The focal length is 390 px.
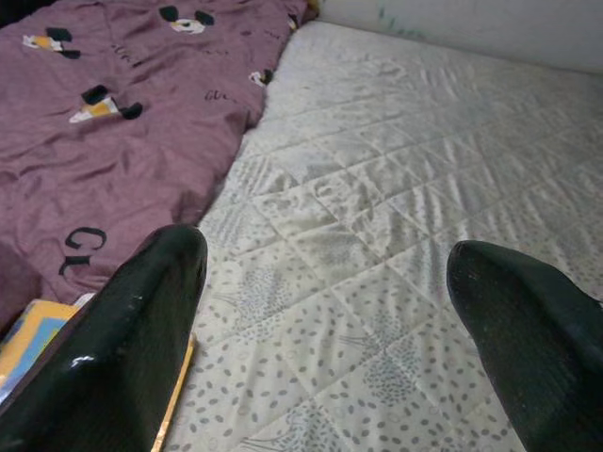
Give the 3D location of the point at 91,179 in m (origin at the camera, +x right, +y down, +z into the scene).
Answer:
(-0.289, -0.064, 0.522)

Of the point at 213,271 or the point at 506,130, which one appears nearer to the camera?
the point at 213,271

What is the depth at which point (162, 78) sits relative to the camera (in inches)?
30.23

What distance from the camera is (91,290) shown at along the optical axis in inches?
15.97

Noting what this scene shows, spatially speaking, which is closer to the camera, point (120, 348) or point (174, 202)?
point (120, 348)

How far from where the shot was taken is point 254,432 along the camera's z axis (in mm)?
349

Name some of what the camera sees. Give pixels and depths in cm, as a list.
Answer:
- purple blanket (105, 141): 58.9 cm

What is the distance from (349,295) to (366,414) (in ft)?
0.461

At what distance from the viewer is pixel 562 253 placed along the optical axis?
58.2cm

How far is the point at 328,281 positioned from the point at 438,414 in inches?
7.39

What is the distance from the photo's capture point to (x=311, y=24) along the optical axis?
116.9 centimetres

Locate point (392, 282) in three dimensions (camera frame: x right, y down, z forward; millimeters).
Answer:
(113, 73, 494)

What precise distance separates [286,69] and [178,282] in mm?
923

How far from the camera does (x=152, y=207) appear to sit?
0.489m

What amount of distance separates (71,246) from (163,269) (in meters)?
0.434

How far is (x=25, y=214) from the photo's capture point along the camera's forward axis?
0.464 meters

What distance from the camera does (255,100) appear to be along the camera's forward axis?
0.745 metres
